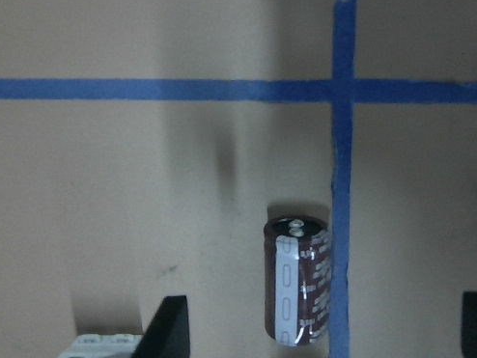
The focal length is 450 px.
> how far sideways is the capacitor @ (298,281) from the tool tip
Report lengths in inches.
0.3 inches left or so.
> depth from camera for the capacitor @ (298,281)
Report lengths in inches.
7.7 inches or so.
